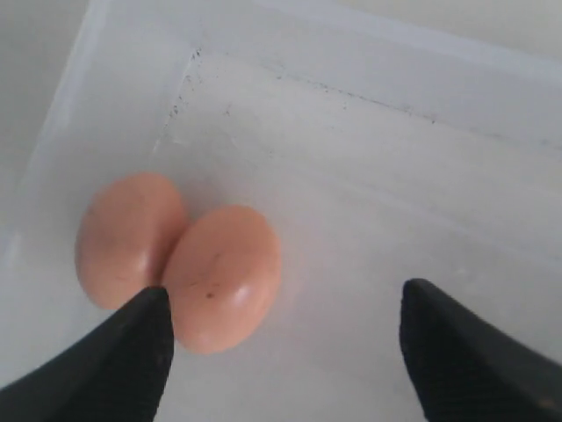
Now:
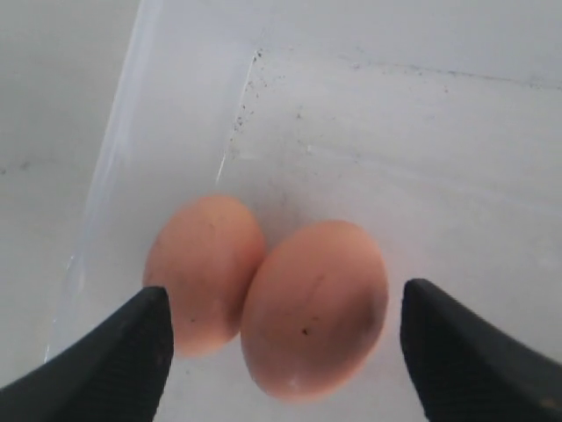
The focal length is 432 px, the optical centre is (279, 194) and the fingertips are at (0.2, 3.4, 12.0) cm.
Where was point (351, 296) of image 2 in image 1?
[249, 269]
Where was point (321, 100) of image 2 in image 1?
[247, 101]
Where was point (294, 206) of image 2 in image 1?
[215, 188]
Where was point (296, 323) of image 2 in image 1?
[204, 288]
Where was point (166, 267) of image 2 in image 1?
[99, 233]
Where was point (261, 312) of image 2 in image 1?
[178, 277]
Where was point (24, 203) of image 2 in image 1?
out of view
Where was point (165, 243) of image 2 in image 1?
[99, 213]
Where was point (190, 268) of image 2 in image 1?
[121, 235]
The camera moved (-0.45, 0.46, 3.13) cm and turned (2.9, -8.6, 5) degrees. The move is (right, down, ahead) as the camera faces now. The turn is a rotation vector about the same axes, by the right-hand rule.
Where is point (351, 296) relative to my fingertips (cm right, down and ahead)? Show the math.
Same point in image 1: (249, 269)
Lens distortion: small
Without the rotation = (249, 269) rotated by (-2.9, 8.6, -5) degrees = (322, 291)
Disparity in x = 322 - 351 = -29 px
Pixels from centre = 322 - 279 = 43 px
Depth = (focal length × move right - pixels from centre × move ahead) / disparity = (432 × (-0.45) - 43 × 3.13) / (-29) = (-194.4 - 134.59) / (-29) = -328.99 / (-29) = 11.3 cm
Right of the camera = (x - centre x) × depth / focal length = (351 - 279) × 11.3 / 432 = 1.9 cm
Down from the camera = (y - centre y) × depth / focal length = (296 - 194) × 11.3 / 432 = 2.7 cm
Offset = (right, down, depth) - fingertips = (1.9, 2.7, 11.3) - (0.2, 3.4, 12.0) = (1.7, -0.7, -0.7) cm
Would closing now pinch that exact spot? yes
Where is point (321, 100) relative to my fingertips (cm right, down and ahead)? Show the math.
Same point in image 1: (247, 101)
Lens distortion: small
Without the rotation = (247, 101) rotated by (-2.9, 8.6, -5) degrees = (305, 124)
Disparity in y = 124 - 100 = 24 px
Pixels from centre = 124 - 194 = -70 px
Depth = (focal length × move down - pixels from centre × move ahead) / disparity = (432 × 0.46 - (-70) × 3.13) / 24 = (198.72 - (-219.1)) / 24 = 417.82 / 24 = 17.4 cm
Right of the camera = (x - centre x) × depth / focal length = (321 - 279) × 17.4 / 432 = 1.7 cm
Down from the camera = (y - centre y) × depth / focal length = (100 - 194) × 17.4 / 432 = -3.8 cm
Offset = (right, down, depth) - fingertips = (1.7, -3.8, 17.4) - (0.2, 3.4, 12.0) = (1.5, -7.2, 5.4) cm
Would closing now pinch that exact spot? no
